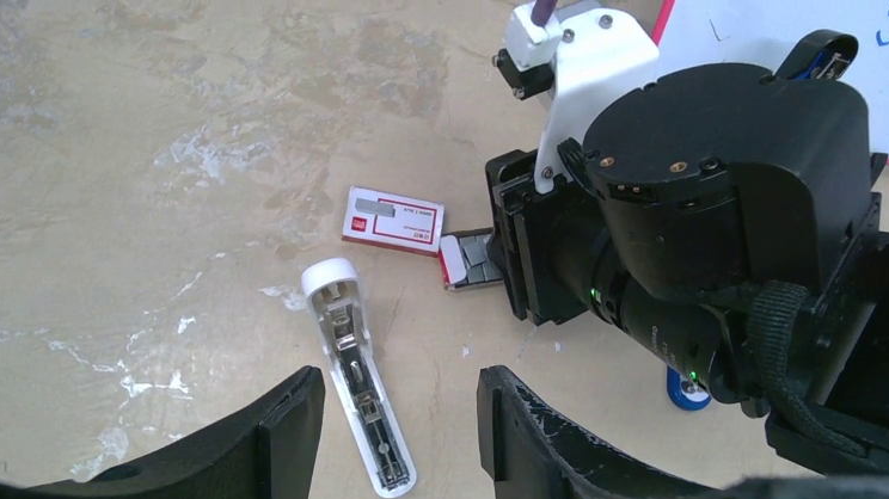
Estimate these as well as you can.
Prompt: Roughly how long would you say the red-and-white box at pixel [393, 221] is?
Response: ~6.8 centimetres.

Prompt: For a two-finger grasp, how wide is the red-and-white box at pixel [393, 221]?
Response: ~3.8 centimetres.

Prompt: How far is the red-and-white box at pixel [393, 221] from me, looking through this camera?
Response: ~36.2 centimetres.

